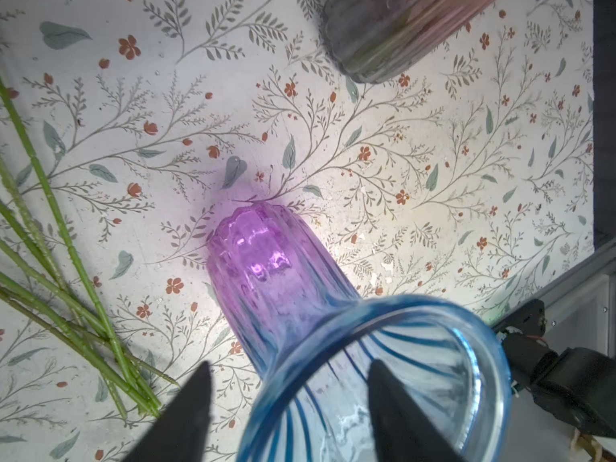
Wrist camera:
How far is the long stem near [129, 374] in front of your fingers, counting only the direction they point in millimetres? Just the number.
112
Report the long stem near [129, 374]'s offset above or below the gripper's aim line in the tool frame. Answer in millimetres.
down 152
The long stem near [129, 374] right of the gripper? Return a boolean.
False
